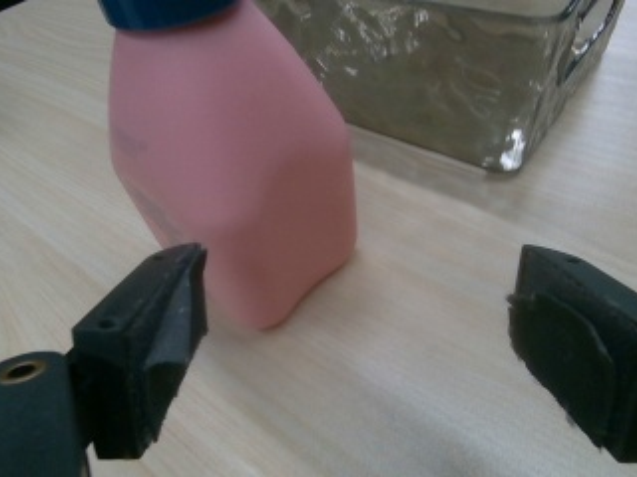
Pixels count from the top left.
Euclidean distance the point at (108, 219) to the point at (472, 376) (centimetres)	19
estimated depth of the point at (275, 440) (centimetres)	15
the point at (403, 360) vs the point at (64, 334) nearer	point at (403, 360)
the point at (472, 376) depth value (centimetres)	15
the point at (108, 219) depth (centimetres)	23
point-to-point distance the point at (403, 360)–the point at (614, 189) (centimetres)	13
far object the point at (614, 189) vs the point at (16, 158)	point at (16, 158)
